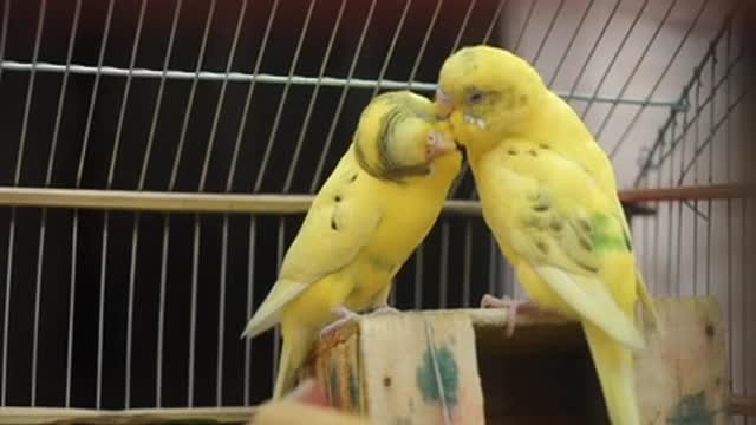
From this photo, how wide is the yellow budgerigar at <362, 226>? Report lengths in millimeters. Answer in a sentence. My estimate is 47 mm.
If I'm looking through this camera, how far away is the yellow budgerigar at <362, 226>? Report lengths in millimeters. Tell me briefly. 878 mm.
